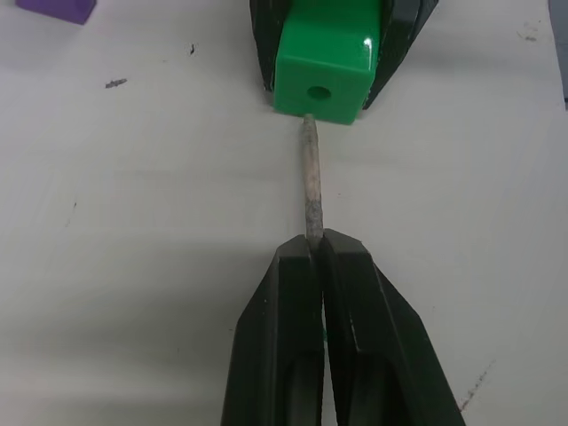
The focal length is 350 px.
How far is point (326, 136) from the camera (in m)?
0.119
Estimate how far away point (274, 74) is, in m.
0.112
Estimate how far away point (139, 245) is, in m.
0.105
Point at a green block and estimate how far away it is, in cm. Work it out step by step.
Location: (328, 49)
Opposite edges: (279, 47), (376, 64)
Size in the image = √((376 - 279)² + (64 - 47)²) = 98 px
Actual size ≈ 2.8 cm
Distance from the camera = focal length × actual size / size in the image = 350 × 2.8 / 98 = 10.0 cm
